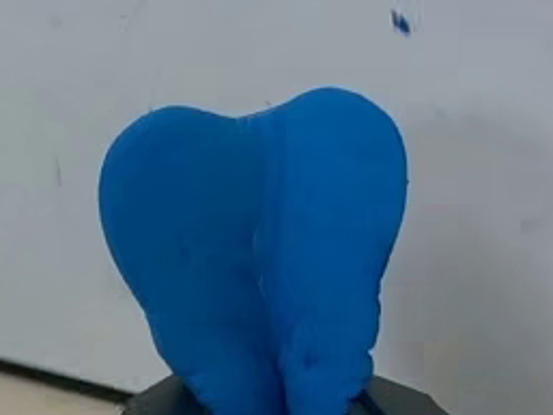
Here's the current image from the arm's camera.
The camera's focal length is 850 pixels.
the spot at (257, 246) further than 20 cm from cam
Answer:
No.
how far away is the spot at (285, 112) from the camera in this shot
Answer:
9.5 cm.
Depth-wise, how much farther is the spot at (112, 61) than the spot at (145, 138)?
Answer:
6.2 cm.
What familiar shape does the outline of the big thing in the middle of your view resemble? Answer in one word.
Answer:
Heart
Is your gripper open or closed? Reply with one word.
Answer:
Closed
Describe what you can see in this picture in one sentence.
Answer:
Two rounded, soft-looking blue lobes pressed together rise from the bottom of the view in front of a pale, smooth surface with a small dark blue mark near the top.
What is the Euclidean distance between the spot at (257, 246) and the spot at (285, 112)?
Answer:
1.6 cm.
